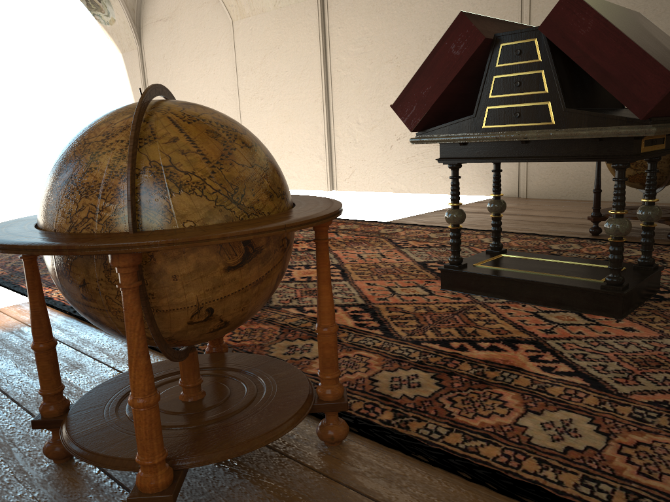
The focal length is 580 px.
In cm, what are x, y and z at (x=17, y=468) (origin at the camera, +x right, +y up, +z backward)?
(-127, -82, -232)

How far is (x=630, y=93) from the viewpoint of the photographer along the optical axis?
10.3 feet

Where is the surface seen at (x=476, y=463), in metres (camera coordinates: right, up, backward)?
(0.52, -0.74, -2.13)

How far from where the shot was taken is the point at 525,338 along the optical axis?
11.0 ft

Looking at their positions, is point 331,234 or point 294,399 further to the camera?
point 331,234

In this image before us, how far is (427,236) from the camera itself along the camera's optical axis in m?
6.74

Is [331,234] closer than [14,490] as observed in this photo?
No

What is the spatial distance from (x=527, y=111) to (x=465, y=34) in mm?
640

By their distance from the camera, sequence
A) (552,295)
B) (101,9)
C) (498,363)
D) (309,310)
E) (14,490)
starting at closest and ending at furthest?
(14,490) < (498,363) < (552,295) < (309,310) < (101,9)

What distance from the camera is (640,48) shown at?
10.0 ft

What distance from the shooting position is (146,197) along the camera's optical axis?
1.73 metres

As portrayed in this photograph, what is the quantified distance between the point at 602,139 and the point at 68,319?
3855mm

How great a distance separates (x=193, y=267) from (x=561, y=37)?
2.65m

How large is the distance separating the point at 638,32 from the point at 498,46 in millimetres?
797

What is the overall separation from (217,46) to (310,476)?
49.2 feet

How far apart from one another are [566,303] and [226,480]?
103 inches

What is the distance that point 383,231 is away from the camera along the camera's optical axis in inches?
289

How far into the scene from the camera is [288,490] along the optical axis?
81.5 inches

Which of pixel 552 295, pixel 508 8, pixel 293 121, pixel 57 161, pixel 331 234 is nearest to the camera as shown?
pixel 57 161

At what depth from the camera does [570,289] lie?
12.4 ft

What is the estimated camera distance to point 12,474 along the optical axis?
2283 mm

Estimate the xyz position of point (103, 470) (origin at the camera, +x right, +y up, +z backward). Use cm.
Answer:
(-91, -81, -227)
